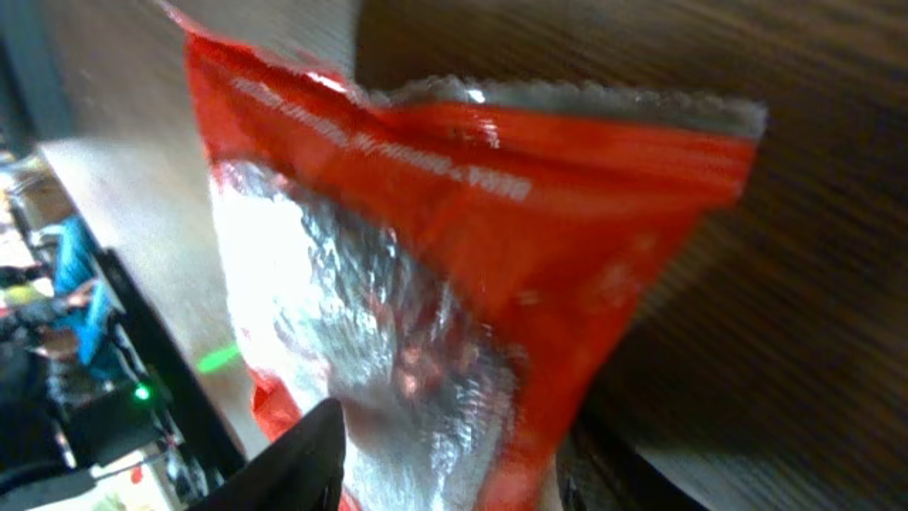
Does the red crinkly plastic snack packet at (456, 217) lie closer than 30 mm to the tips of the claw?

no

